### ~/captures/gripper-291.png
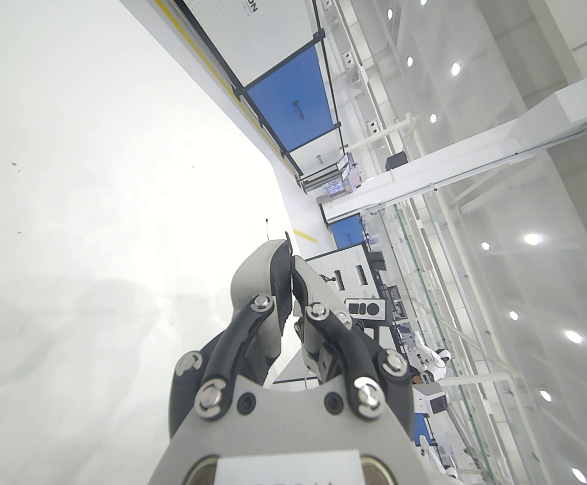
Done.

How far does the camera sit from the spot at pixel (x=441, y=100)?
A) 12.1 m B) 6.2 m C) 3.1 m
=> C
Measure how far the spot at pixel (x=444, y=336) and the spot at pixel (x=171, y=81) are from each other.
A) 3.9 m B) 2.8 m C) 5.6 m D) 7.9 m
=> C
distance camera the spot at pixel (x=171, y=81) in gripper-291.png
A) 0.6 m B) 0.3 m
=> B
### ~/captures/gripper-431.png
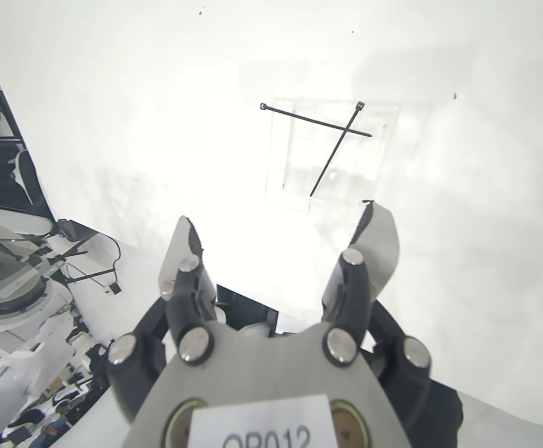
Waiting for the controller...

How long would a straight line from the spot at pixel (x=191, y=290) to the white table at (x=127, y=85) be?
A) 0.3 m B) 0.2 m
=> A
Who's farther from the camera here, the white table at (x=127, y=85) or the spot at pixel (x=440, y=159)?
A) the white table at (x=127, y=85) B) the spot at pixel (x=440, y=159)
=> A
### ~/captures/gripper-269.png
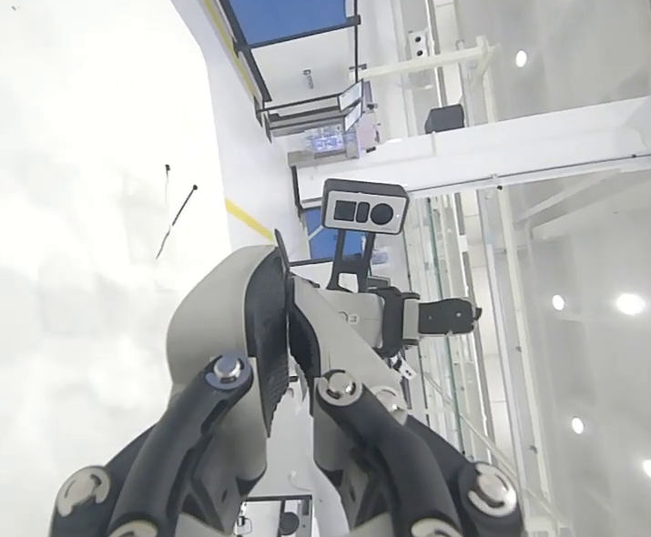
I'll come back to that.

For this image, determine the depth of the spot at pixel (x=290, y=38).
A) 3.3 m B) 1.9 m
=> A
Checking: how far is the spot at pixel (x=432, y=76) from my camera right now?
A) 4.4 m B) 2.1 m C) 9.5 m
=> A
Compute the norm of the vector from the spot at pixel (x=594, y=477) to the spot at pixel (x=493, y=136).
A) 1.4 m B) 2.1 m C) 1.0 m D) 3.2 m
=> D
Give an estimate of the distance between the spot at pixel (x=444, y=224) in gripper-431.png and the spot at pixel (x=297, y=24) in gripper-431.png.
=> 0.2 m
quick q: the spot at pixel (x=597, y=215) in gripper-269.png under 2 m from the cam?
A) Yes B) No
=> B
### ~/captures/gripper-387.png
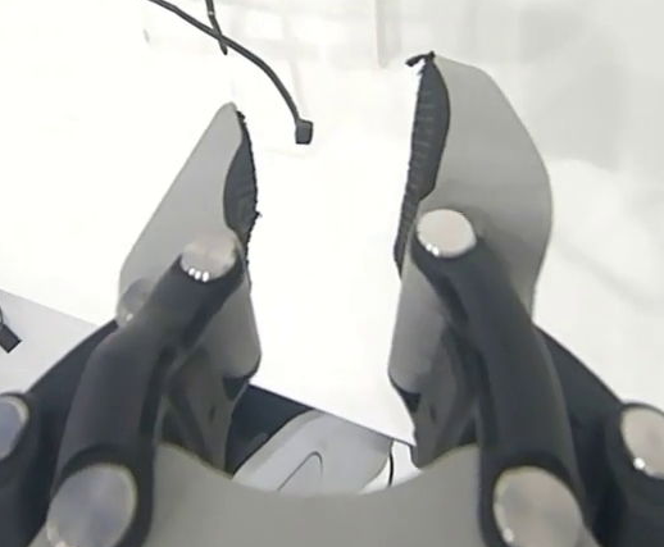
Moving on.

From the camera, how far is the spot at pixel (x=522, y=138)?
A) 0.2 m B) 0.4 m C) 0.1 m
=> C
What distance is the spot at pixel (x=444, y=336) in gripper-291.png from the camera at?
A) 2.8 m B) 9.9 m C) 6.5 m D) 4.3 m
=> D
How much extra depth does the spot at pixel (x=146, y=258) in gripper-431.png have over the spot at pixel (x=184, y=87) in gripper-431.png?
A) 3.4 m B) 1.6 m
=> B
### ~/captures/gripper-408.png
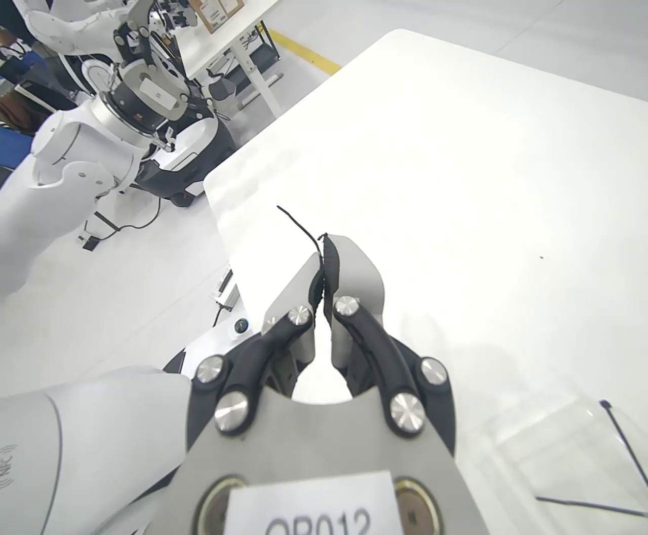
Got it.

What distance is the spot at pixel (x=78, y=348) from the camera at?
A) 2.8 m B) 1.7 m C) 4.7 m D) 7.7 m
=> B
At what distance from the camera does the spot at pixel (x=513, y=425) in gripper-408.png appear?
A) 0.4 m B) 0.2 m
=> B
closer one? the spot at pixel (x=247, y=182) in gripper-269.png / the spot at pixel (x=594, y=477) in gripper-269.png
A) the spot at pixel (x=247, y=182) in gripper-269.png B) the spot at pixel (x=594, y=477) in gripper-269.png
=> A
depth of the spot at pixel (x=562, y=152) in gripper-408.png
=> 0.3 m
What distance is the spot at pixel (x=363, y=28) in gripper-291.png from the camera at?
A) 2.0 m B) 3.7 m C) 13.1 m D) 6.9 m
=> B
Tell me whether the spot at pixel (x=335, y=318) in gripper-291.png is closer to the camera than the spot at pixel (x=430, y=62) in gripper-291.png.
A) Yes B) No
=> A
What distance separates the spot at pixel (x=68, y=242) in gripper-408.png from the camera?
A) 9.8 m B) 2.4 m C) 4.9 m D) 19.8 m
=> B
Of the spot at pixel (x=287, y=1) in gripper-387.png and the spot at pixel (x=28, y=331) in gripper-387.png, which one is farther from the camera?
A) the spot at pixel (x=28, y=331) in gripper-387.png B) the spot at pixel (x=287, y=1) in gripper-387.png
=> A
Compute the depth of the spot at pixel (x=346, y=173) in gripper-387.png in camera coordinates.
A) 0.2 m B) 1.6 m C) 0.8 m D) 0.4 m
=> A
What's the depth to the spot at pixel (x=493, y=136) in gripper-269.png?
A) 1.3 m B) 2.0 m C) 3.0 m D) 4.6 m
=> C
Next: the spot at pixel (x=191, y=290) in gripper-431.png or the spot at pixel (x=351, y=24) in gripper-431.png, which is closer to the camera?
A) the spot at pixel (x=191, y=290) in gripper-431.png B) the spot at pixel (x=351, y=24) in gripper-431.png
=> A
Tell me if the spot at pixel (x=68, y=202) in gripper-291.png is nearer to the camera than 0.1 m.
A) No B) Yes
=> A
